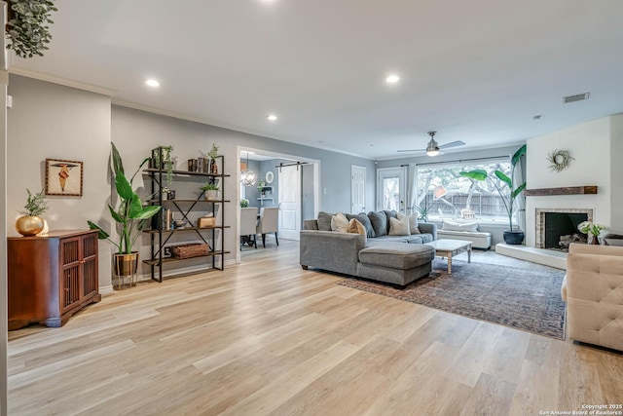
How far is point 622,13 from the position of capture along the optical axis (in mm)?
2096

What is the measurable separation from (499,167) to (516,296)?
4827 millimetres

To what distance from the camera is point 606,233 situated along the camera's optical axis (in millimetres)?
4723

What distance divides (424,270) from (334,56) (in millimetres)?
3116

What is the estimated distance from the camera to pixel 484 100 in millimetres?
3961

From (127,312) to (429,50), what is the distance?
3950mm

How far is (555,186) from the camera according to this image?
18.6ft

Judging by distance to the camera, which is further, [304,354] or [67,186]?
[67,186]

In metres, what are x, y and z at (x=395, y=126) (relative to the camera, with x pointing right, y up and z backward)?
(1.54, 1.50, -5.29)

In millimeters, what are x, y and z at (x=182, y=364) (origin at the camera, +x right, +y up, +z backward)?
(-908, -1103, -2033)

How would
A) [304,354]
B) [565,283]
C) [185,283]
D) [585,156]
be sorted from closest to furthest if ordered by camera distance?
1. [304,354]
2. [565,283]
3. [185,283]
4. [585,156]

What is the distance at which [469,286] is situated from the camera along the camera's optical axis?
3.86m

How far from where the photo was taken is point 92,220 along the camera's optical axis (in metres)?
3.58

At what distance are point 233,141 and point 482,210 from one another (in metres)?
6.37

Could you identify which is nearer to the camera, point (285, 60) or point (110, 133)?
point (285, 60)

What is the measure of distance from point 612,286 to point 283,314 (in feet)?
8.84

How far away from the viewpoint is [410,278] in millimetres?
3854

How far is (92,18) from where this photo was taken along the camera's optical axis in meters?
2.21

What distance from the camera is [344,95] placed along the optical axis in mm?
3822

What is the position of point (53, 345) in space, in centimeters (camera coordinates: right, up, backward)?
(-209, -111, -234)

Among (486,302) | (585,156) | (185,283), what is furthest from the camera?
(585,156)

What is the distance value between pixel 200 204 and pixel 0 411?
4.15 metres

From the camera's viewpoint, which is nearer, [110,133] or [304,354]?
[304,354]
